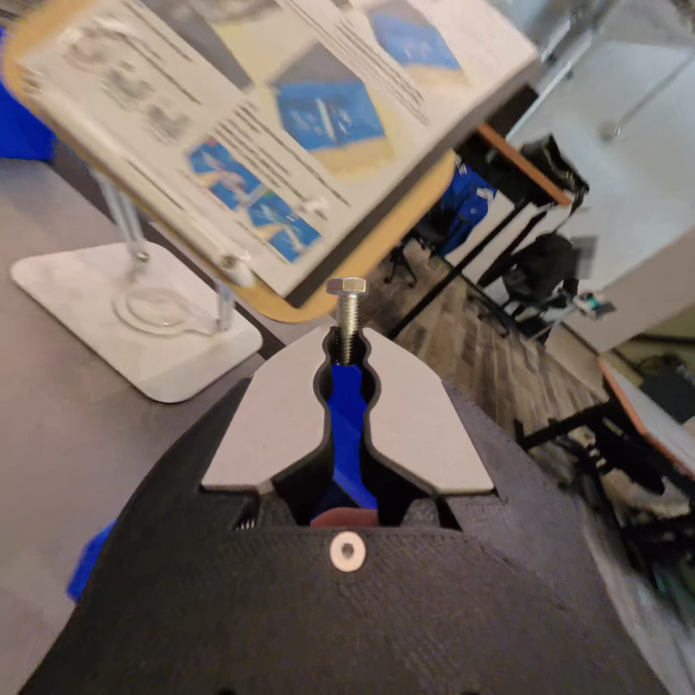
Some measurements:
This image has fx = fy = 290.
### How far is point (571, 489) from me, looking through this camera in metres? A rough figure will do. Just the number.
2.2

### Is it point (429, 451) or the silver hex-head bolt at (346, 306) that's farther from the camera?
silver hex-head bolt at (346, 306)

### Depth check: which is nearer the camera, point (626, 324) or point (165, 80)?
point (165, 80)

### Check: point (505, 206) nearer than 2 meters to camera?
Nope.

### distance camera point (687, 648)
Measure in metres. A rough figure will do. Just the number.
1.8

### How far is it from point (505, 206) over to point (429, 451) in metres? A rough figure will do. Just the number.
4.4

